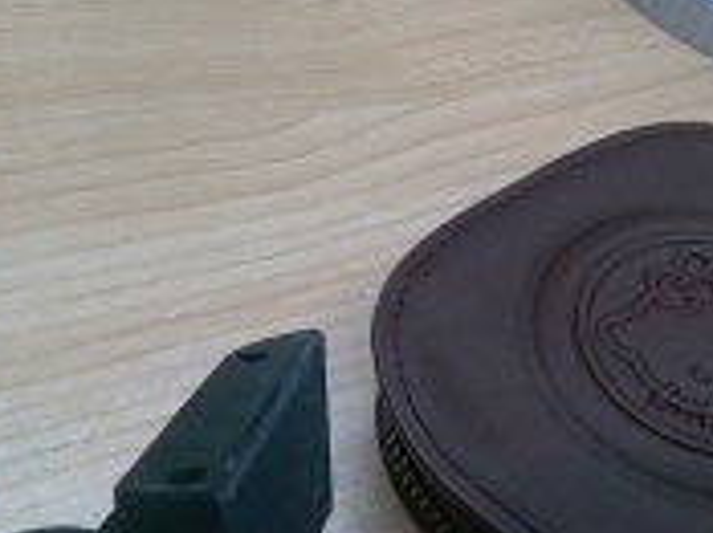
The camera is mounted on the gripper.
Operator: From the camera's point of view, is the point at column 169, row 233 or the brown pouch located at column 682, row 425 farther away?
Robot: I'd go with the point at column 169, row 233.
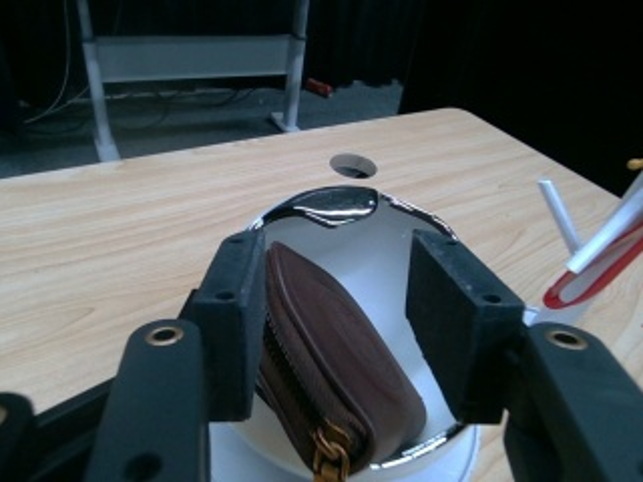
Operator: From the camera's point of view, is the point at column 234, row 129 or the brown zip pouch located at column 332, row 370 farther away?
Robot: I'd go with the point at column 234, row 129.
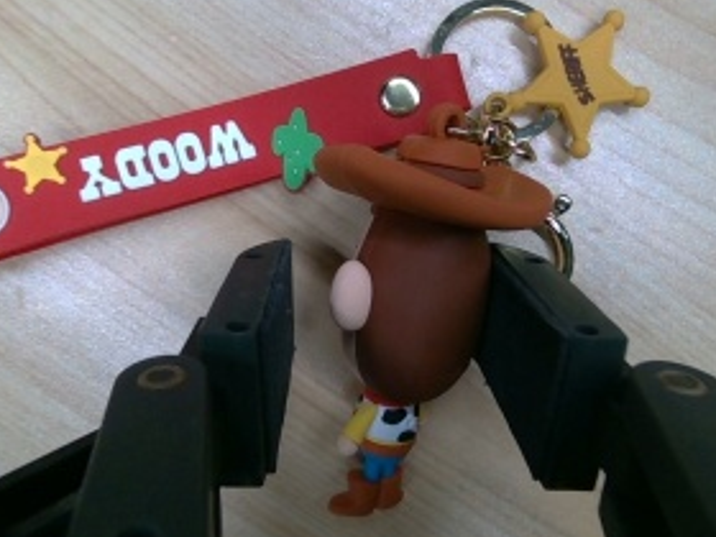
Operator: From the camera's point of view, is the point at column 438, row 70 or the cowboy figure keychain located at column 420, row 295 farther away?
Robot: I'd go with the point at column 438, row 70.
